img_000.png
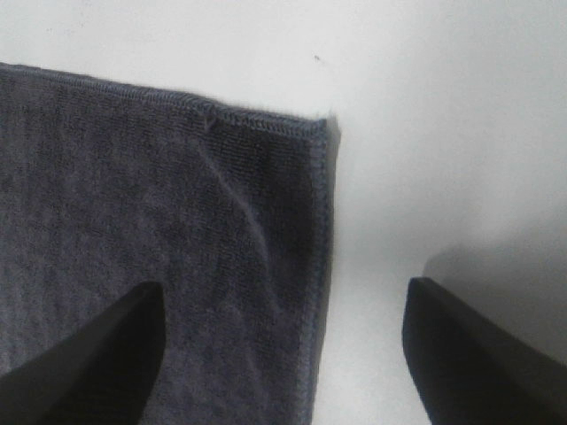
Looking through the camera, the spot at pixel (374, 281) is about 134 mm away.
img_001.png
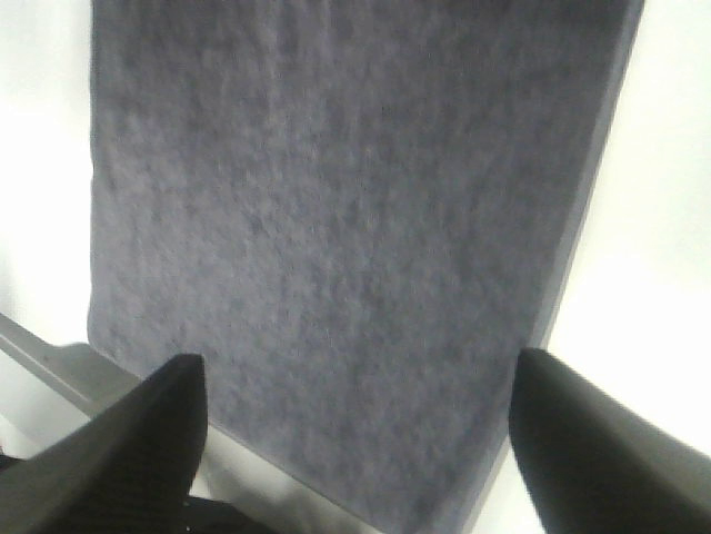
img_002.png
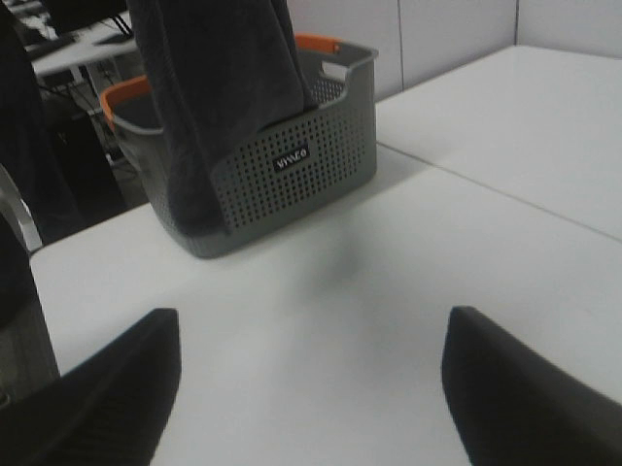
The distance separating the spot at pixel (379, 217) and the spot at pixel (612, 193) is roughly 266 mm.
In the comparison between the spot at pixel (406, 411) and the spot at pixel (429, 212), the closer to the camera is the spot at pixel (406, 411).
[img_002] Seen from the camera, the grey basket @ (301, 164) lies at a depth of 555 mm.
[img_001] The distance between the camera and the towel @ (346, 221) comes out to 282 mm.
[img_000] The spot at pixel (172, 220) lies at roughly 183 mm from the camera.
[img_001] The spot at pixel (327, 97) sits 270 mm from the camera.
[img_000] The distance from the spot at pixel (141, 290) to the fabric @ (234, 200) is 59 mm.
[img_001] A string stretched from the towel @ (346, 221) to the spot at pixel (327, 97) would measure 62 mm.
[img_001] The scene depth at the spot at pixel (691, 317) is 229 mm.
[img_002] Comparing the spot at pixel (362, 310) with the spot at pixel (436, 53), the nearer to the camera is the spot at pixel (362, 310).
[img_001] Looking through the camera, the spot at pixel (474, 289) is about 264 mm away.
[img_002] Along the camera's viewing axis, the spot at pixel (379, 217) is 578 mm out.
